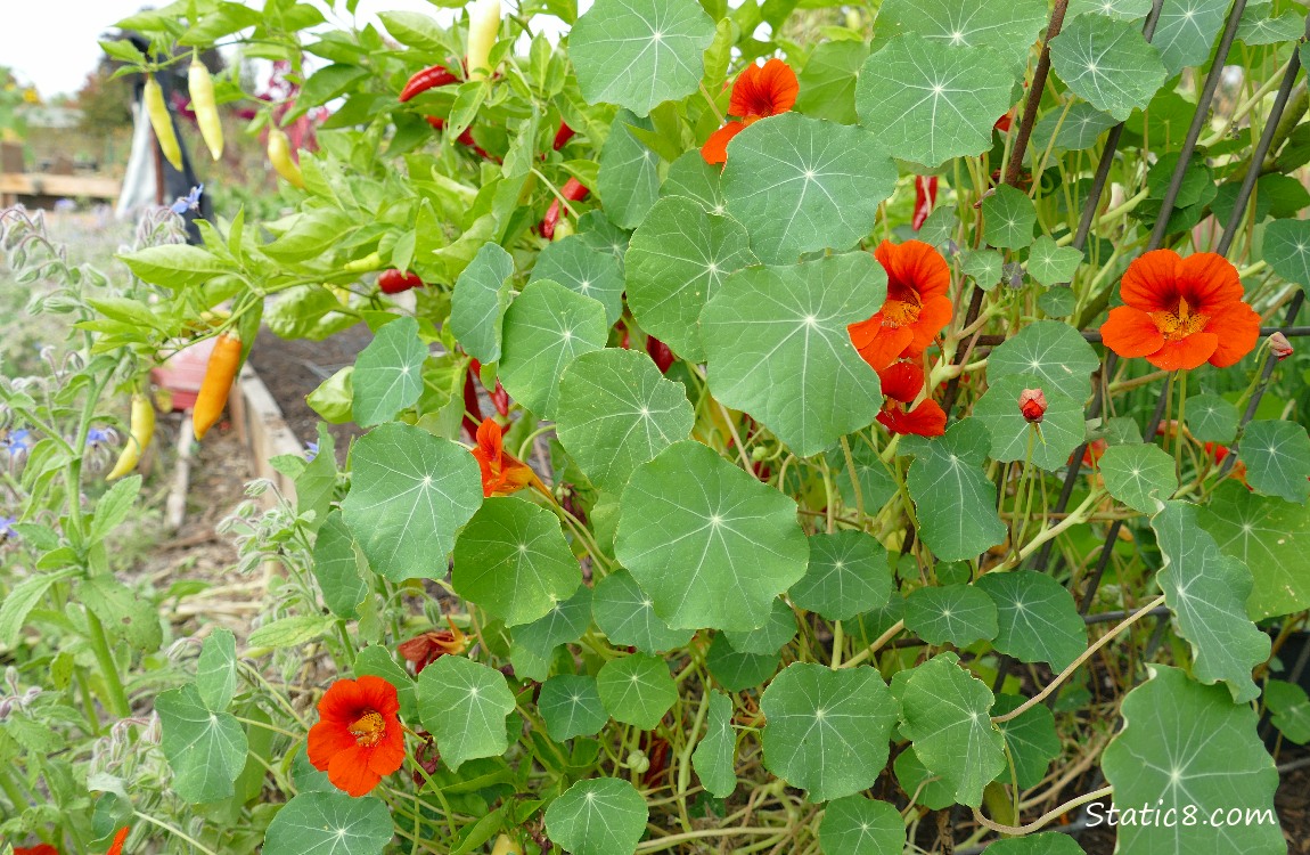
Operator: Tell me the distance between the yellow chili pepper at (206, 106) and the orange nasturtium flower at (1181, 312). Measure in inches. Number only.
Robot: 26.5
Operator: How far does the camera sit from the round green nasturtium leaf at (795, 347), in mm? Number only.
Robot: 427
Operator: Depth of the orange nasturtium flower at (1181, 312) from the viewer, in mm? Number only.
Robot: 464
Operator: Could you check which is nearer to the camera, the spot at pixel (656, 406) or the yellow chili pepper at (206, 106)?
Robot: spot at pixel (656, 406)
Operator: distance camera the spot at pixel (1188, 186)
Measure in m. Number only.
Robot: 0.516
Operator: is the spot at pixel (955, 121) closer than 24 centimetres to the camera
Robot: no
